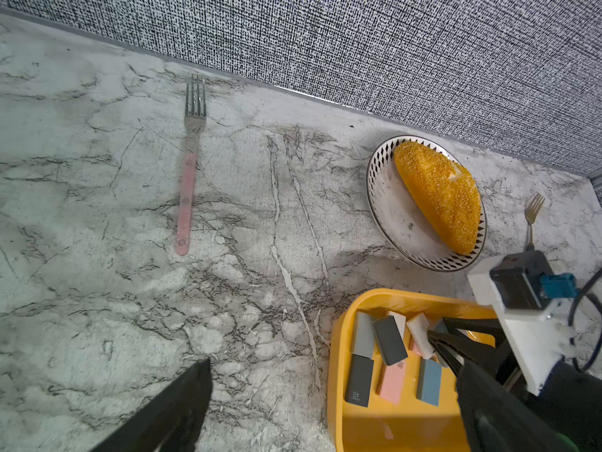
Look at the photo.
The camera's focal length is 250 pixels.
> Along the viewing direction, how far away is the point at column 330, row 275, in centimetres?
~30.7 centimetres
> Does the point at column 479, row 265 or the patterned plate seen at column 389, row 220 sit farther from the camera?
the patterned plate seen at column 389, row 220
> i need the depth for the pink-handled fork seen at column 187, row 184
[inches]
~11.9 inches
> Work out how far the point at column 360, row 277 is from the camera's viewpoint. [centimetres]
~31.5 centimetres
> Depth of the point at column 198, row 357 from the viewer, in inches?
~9.9 inches
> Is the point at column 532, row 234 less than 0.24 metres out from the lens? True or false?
false
